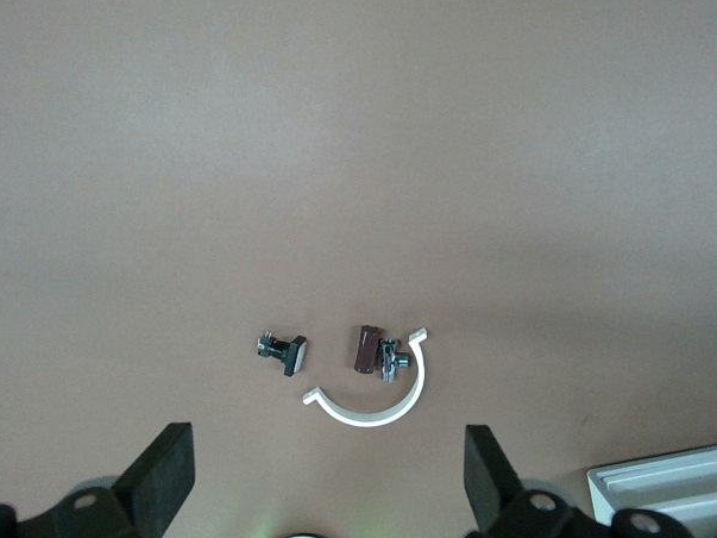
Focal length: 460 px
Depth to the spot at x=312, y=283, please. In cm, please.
About 63 cm
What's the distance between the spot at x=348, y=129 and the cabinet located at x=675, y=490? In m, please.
About 0.67 m
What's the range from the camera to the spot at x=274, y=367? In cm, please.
About 66 cm
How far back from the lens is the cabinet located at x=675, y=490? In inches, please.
About 25 in
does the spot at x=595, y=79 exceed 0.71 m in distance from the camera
No
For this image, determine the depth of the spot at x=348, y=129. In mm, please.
About 591 mm
